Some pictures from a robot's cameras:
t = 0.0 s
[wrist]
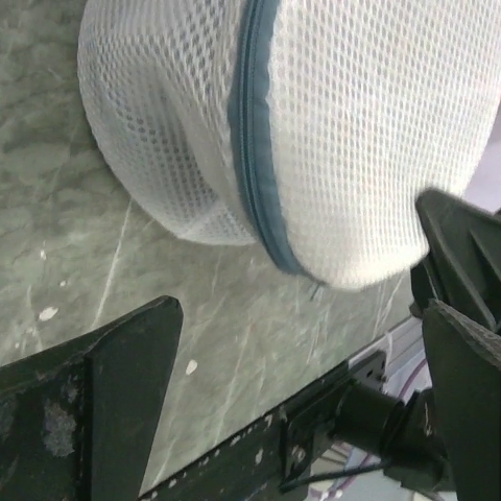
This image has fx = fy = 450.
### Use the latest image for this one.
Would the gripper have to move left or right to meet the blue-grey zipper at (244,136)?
left

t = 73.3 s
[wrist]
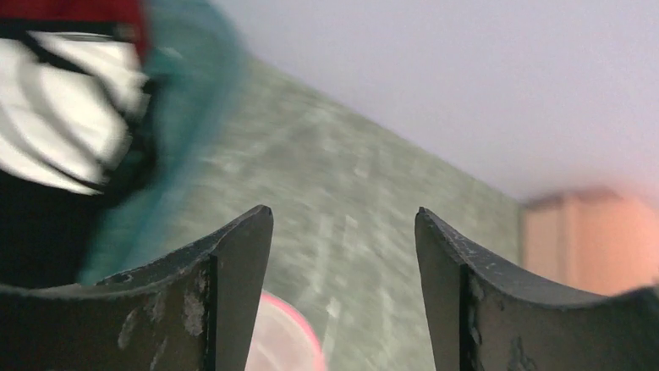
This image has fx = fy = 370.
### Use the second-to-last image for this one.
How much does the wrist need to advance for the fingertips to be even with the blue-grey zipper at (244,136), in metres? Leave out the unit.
0.032

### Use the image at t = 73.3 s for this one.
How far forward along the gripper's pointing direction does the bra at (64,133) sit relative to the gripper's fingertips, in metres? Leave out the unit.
0.130

